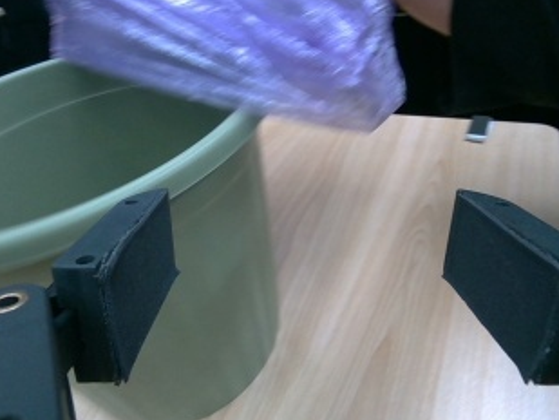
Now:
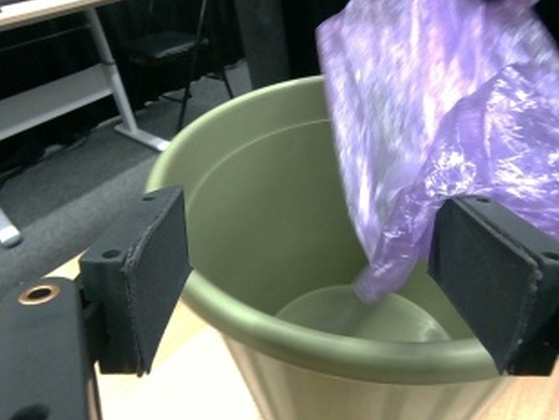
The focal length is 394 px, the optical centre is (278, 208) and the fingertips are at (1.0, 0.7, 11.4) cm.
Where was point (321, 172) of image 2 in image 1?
[107, 147]
